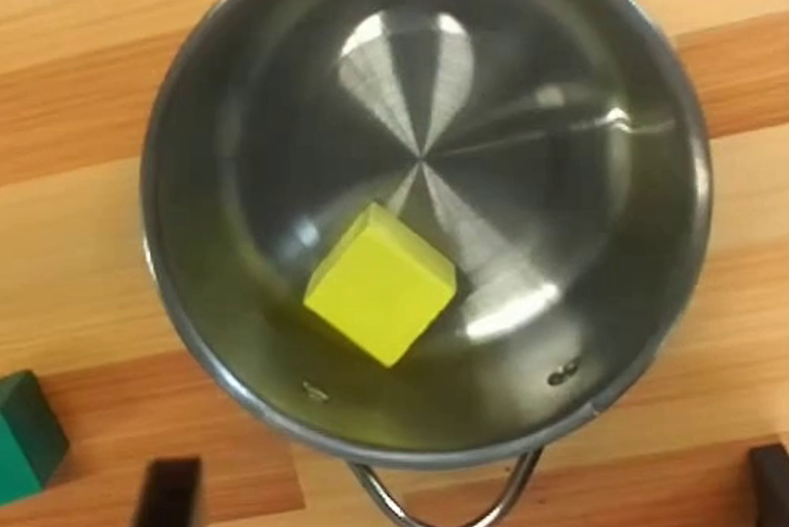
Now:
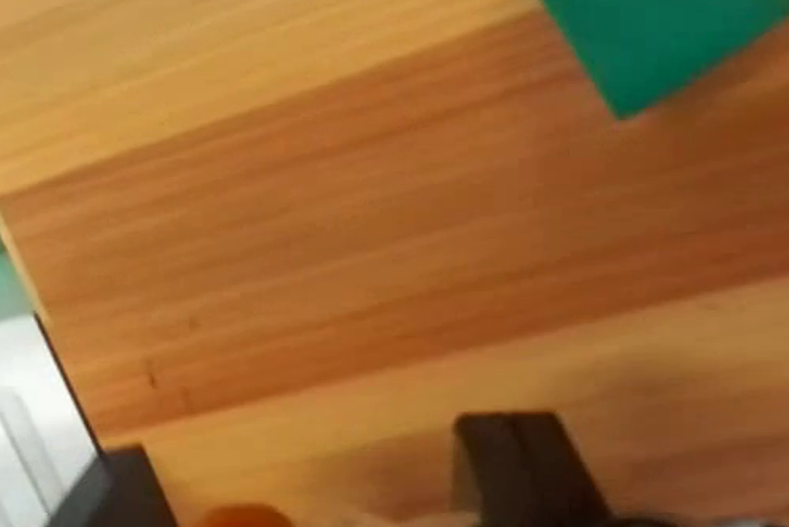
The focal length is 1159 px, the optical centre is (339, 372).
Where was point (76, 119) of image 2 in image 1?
out of view
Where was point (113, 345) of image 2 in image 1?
out of view
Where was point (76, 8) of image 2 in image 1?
out of view
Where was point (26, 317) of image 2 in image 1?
out of view
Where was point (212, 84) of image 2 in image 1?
out of view
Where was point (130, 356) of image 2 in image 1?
out of view
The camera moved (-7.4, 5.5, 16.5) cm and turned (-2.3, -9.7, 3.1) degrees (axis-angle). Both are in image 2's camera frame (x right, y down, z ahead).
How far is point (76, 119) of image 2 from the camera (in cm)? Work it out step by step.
In image 1: out of view, so can't triangulate
Depth ≈ 22.8 cm
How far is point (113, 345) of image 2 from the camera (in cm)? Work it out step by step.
In image 1: out of view, so can't triangulate
Depth ≈ 24.7 cm
